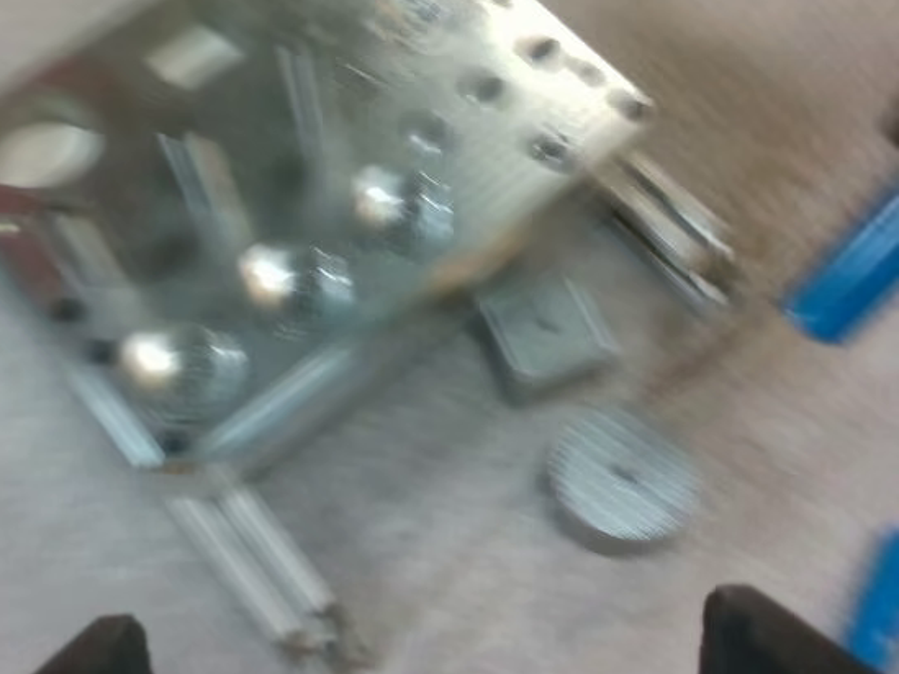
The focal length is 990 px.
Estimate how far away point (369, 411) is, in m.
0.412
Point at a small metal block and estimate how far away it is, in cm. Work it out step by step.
Position in the image: (551, 339)
Edge pixels: (493, 353), (595, 307)
Span in the image = √((595 - 493)² + (353 - 307)²) = 112 px
True span ≈ 4.4 cm
Distance = focal length × true span / span in the image = 990 × 4.4 / 112 = 38.9 cm
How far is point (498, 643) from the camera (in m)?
0.372
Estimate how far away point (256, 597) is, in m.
0.362
